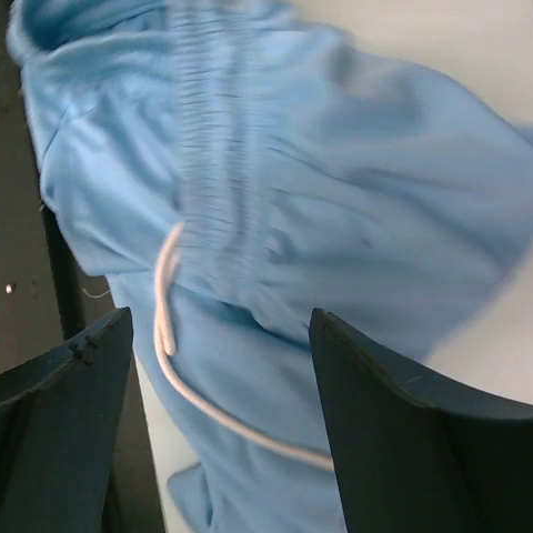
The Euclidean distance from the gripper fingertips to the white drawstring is 101 mm.
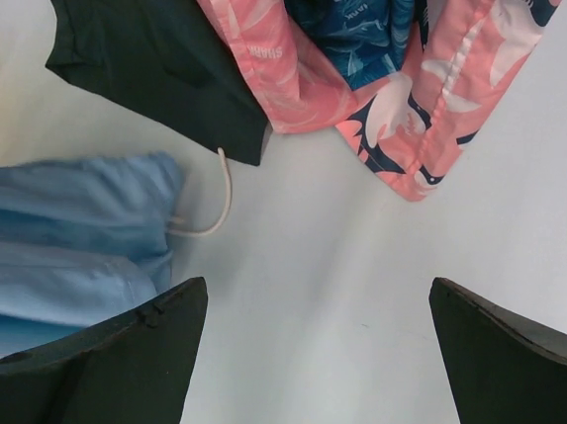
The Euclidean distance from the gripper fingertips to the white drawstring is 309 mm.
